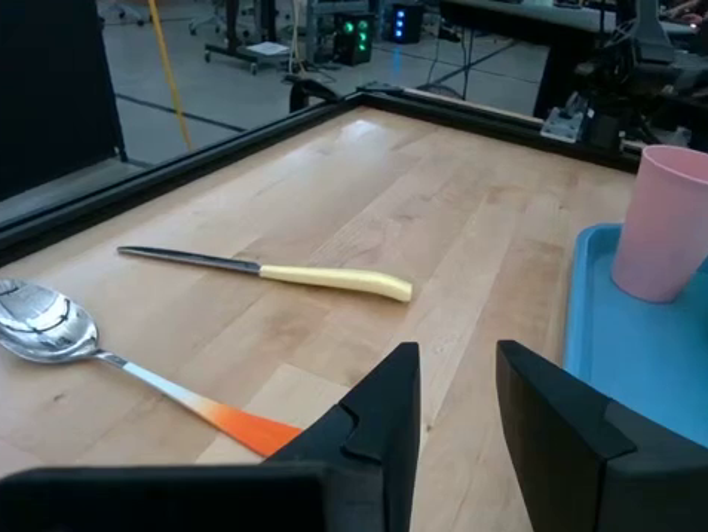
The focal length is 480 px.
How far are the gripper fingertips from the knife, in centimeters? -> About 23.4 cm from the knife.
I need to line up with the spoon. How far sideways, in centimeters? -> My estimate is 20.6 cm to the left.
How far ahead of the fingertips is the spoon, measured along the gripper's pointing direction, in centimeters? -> 13.0 cm or so.
